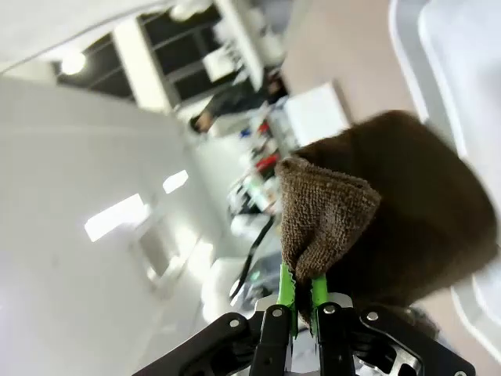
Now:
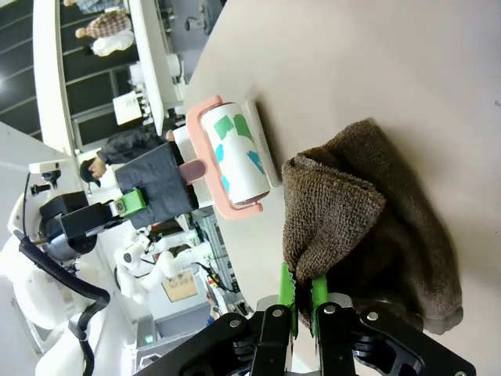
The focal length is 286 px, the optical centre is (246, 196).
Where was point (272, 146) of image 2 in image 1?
[345, 110]
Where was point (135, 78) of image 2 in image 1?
[221, 35]
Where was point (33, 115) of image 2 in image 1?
[125, 82]
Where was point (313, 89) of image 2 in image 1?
[359, 84]
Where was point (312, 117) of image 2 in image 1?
[360, 98]
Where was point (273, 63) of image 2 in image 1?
[339, 65]
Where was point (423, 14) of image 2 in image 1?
[392, 61]
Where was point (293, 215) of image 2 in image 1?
moved
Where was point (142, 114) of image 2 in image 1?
[234, 69]
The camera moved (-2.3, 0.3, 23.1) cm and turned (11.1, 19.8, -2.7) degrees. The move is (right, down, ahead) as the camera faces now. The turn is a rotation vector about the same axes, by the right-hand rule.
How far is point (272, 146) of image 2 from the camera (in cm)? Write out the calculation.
Match in image 1: (345, 110)
Lens distortion: too large to triangulate
Depth by eye ≈ 31.6 cm
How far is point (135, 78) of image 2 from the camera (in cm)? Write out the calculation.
Match in image 1: (221, 35)
Lens distortion: too large to triangulate
Depth by eye ≈ 431.0 cm
